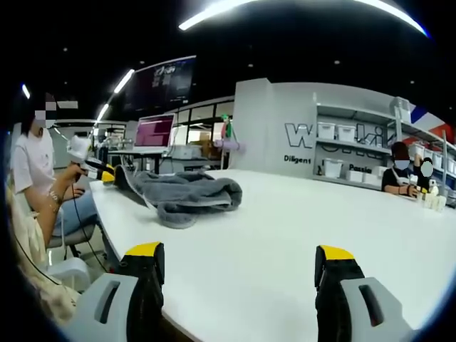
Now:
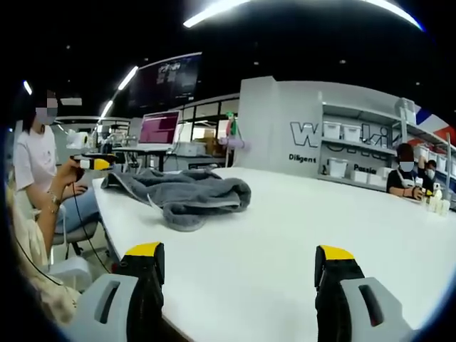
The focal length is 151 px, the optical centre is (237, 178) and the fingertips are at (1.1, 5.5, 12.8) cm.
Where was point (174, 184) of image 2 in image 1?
[168, 185]
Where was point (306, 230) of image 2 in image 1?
[302, 230]
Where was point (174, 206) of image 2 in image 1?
[167, 206]
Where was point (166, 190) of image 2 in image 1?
[160, 190]
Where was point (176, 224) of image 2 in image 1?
[169, 221]
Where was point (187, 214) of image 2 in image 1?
[179, 212]
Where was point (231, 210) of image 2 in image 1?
[223, 209]
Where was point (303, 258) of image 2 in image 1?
[301, 258]
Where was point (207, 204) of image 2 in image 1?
[198, 203]
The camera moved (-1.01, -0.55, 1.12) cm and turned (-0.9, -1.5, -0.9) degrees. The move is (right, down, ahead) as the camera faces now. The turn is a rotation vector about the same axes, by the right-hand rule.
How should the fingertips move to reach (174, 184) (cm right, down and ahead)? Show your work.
Match in image 1: (168, 185)
Lens distortion: small
With the camera's turn undone = (168, 185) rotated by (0.9, 1.5, 0.9) degrees = (173, 182)
Shift in y = 182 - 184 = -2 px, too small to triangulate
Depth by eye ≈ 33.8 cm
Right of the camera ≈ -15.0 cm
Down from the camera ≈ 1.5 cm
Offset = (right, down, depth) - fingertips = (-15.0, 1.5, 33.8) - (1.1, 5.5, 12.8) = (-16.1, -4.0, 21.0) cm
Would closing now pinch that exact spot? no
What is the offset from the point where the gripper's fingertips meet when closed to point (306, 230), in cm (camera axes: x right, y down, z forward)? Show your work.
Match in image 1: (302, 230)
Lens distortion: too large to triangulate
Depth by eye ≈ 25.6 cm
Right of the camera ≈ 13.3 cm
Down from the camera ≈ 10.0 cm
Offset = (right, down, depth) - fingertips = (13.3, 10.0, 25.6) - (1.1, 5.5, 12.8) = (12.2, 4.5, 12.8) cm
Would closing now pinch that exact spot? no
